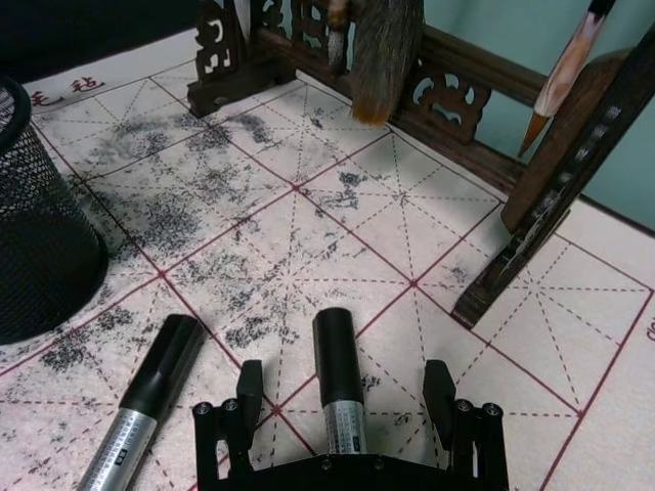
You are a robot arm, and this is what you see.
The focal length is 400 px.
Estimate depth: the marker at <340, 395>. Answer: 0.172 m.
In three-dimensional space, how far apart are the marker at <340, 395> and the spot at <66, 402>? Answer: 0.125 m.
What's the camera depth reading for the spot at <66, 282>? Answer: 0.198 m.
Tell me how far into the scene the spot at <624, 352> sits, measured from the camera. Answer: 0.208 m.
